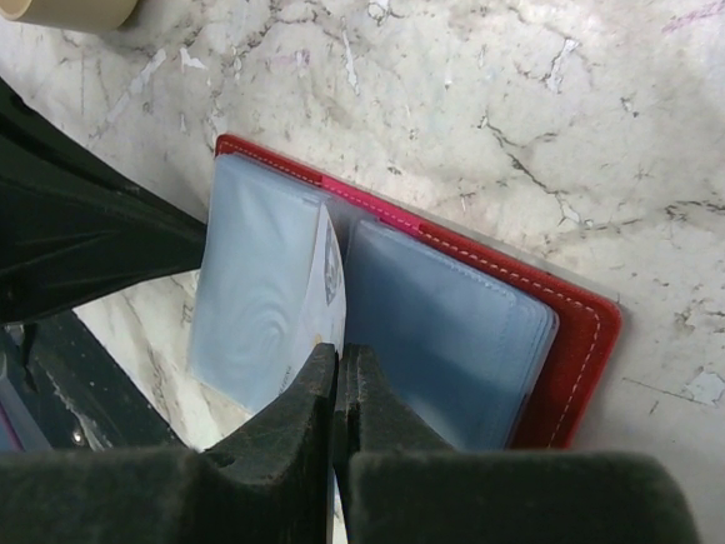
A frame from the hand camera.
As for the spot at [395, 13] and the spot at [165, 231], the farther away is the spot at [165, 231].
From the viewpoint, the spot at [321, 175] is farther than the spot at [594, 518] by approximately 149 mm.
Comparing how far the spot at [266, 274] and the spot at [573, 41] are from the camera, the nearer is the spot at [573, 41].
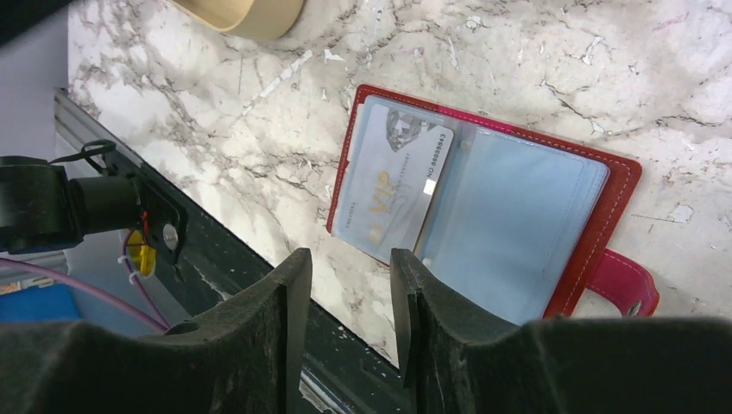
As for the spot at [321, 225] and the spot at [129, 332], the farther away is the spot at [129, 332].
Comparing how far the spot at [584, 160] and the spot at [279, 352] are from the camera, the nearer is the spot at [279, 352].
